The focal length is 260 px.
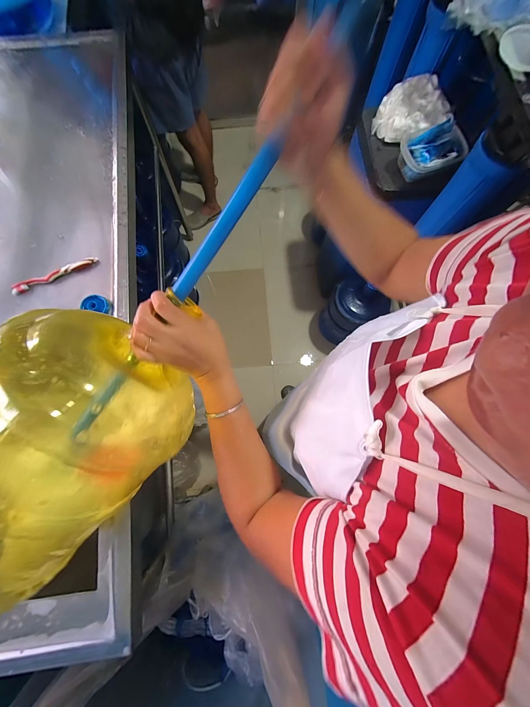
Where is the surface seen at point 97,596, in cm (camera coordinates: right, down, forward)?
(-30.0, 43.6, 46.0)

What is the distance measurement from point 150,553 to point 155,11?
180.6 centimetres

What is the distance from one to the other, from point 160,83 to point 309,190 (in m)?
1.11

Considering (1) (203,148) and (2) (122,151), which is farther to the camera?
(1) (203,148)

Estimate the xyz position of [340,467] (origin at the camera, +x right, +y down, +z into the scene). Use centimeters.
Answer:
(7.0, 10.5, 23.7)

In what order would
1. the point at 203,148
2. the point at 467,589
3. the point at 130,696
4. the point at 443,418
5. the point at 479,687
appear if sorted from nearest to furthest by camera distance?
the point at 479,687 < the point at 467,589 < the point at 443,418 < the point at 130,696 < the point at 203,148

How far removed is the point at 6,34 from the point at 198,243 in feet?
3.16

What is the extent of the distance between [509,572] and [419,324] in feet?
0.60

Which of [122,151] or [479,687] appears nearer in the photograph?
[479,687]

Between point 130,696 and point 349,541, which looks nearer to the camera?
point 349,541

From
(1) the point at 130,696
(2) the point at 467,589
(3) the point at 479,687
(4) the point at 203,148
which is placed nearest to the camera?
(3) the point at 479,687

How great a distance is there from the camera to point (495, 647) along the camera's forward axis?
0.398 feet

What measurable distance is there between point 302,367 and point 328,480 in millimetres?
1217

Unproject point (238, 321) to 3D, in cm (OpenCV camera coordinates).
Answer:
(-17.2, -20.5, 166.9)

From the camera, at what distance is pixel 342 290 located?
3.839 feet

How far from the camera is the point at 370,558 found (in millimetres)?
174

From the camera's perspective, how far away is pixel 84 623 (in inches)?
17.98

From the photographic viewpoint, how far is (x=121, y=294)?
0.58m

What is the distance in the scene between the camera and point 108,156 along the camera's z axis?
653 mm

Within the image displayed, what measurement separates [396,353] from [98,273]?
659mm

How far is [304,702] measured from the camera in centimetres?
42.8

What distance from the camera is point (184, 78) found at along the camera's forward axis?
98.1cm

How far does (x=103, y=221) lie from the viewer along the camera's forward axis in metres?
0.63
